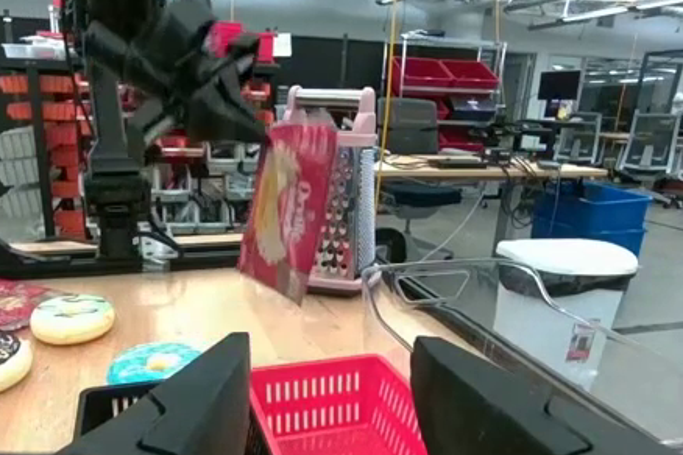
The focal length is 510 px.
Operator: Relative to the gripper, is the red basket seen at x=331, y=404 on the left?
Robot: Nope
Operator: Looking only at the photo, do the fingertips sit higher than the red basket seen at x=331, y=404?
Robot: Yep
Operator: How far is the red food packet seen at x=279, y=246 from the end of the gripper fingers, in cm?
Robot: Approximately 34.2 cm
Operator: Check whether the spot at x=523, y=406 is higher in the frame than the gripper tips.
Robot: Nope
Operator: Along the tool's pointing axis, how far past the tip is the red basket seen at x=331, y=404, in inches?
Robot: Approximately 8.9 in
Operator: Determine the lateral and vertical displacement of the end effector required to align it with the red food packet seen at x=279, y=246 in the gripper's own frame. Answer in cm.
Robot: 1.0 cm to the left, 8.6 cm down
